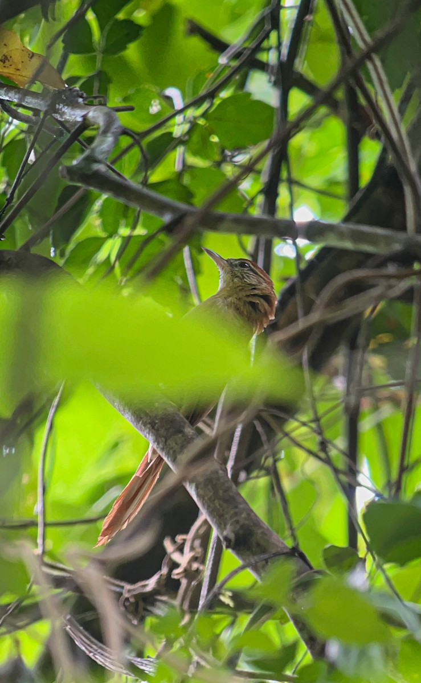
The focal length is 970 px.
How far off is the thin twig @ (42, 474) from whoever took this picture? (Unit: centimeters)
roughly 53 cm
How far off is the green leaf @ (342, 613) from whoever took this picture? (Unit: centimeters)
roughly 34 cm
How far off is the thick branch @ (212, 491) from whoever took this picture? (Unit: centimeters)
roughly 46 cm
